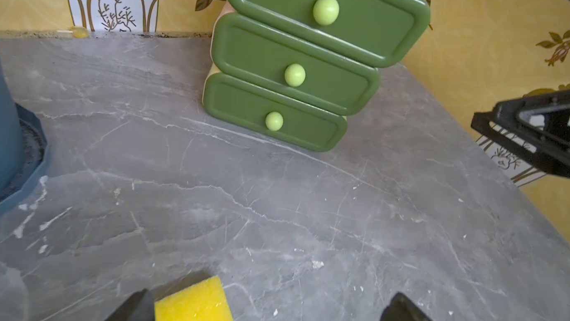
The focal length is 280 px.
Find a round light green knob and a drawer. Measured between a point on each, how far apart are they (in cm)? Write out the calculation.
Round light green knob: pixel (326, 6), depth: about 25.1 cm
Drawer: pixel (237, 101), depth: about 36.8 cm
Offset in the image plane: about 10.9 cm
Depth offset = 36.8 - 25.1 = 11.7 cm
Straight-line distance = sqrt(offset in the image plane^2 + depth offset^2) = sqrt(10.9^2 + 11.7^2) = 16.0 cm
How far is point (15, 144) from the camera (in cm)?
24.8
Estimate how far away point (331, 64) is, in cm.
31.1
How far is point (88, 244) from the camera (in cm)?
26.2
